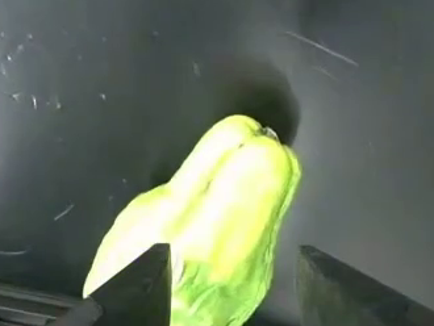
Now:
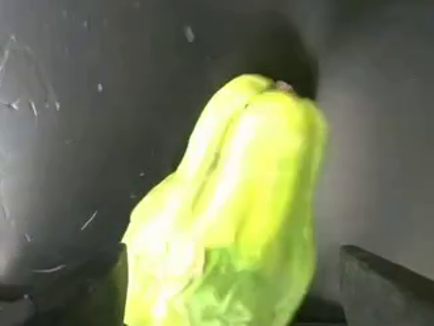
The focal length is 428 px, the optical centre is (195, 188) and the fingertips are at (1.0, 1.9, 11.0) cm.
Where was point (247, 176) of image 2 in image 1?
[233, 204]
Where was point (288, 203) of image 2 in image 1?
[260, 231]
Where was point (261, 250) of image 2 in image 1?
[232, 268]
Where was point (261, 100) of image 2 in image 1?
[253, 142]
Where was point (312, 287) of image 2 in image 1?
[262, 303]
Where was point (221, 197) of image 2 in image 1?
[207, 218]
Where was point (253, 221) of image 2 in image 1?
[230, 242]
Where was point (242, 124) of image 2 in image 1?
[235, 160]
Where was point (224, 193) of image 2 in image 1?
[210, 216]
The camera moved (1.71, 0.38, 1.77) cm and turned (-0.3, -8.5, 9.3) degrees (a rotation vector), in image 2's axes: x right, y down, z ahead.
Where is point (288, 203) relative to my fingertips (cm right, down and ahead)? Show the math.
Same point in image 1: (260, 231)
Lens distortion: small
Without the rotation = (260, 231) rotated by (0.3, 8.5, -9.3) degrees = (333, 214)
Parallax in x = 333 − 288 = 45 px
Pixels from centre = 333 − 195 = 138 px
Depth = (focal length × move right − pixels from centre × move ahead) / parallax = (428 × 1.71 − 138 × 1.77) / 45 = (731.88 − 244.26) / 45 = 487.62 / 45 = 10.8 cm
Right of the camera = (x − centre x) × depth / focal length = (288 − 195) × 10.8 / 428 = 2.3 cm
Down from the camera = (y − centre y) × depth / focal length = (203 − 188) × 10.8 / 428 = 0.4 cm
From the fingertips = (right, down, depth) − fingertips = (2.3, 0.4, 10.8) − (1.0, 1.9, 11.0) = (1.3, -1.5, -0.2) cm
If I closed now, would that point be between the fingertips? maybe
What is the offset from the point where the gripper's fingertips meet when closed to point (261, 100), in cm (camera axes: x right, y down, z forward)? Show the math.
Same point in image 1: (253, 142)
Lens distortion: small
Without the rotation = (253, 142) rotated by (0.3, 8.5, -9.3) degrees = (310, 124)
Parallax in x = 310 − 261 = 49 px
Pixels from centre = 310 − 195 = 115 px
Depth = (focal length × move right − pixels from centre × move ahead) / parallax = (428 × 1.71 − 115 × 1.77) / 49 = (731.88 − 203.55) / 49 = 528.33 / 49 = 10.8 cm
Right of the camera = (x − centre x) × depth / focal length = (261 − 195) × 10.8 / 428 = 1.7 cm
Down from the camera = (y − centre y) × depth / focal length = (100 − 188) × 10.8 / 428 = -2.2 cm
From the fingertips = (right, down, depth) − fingertips = (1.7, -2.2, 10.8) − (1.0, 1.9, 11.0) = (0.7, -4.1, -0.2) cm
If I closed now, would that point be between the fingertips? no
